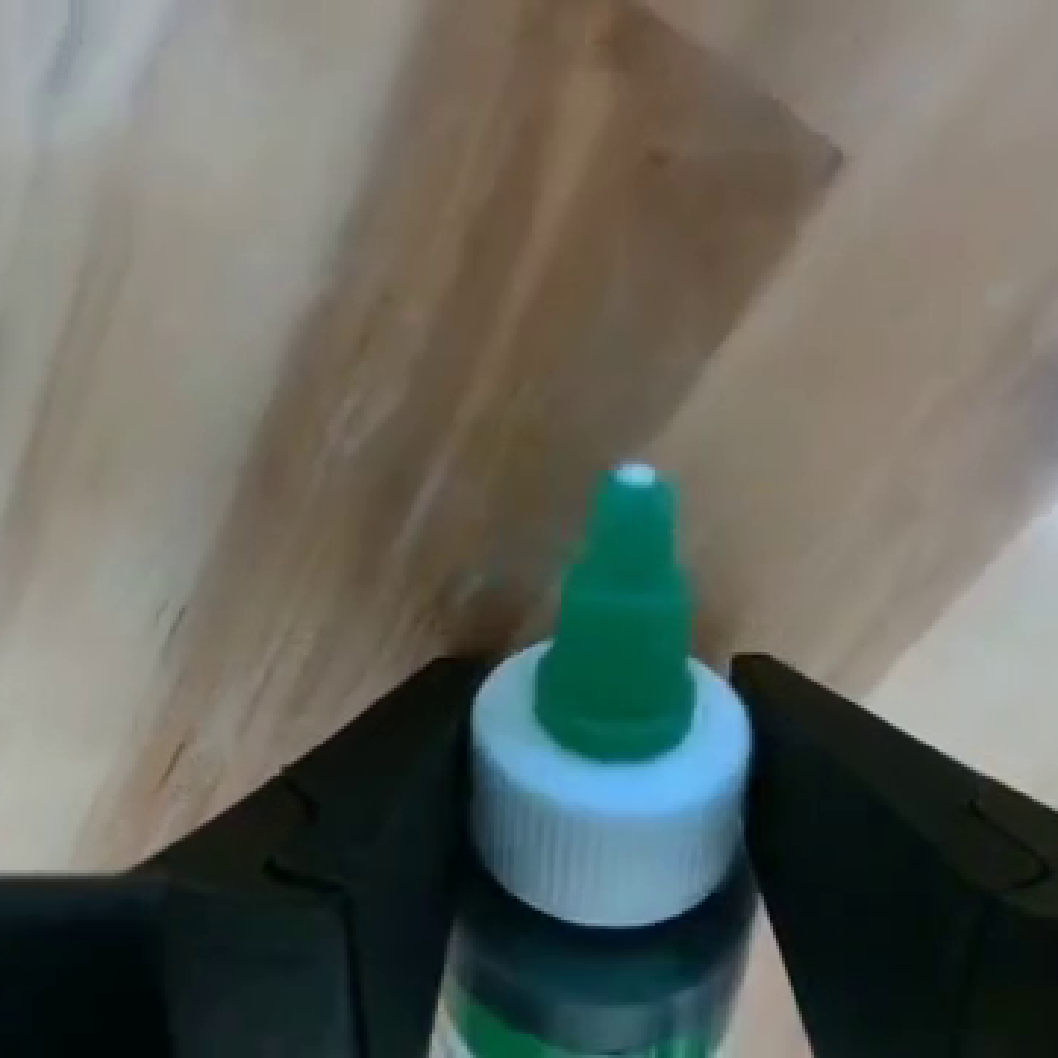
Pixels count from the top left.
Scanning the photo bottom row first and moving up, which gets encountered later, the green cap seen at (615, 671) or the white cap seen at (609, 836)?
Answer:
The green cap.
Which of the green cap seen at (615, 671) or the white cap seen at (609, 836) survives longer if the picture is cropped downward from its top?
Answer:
The white cap.
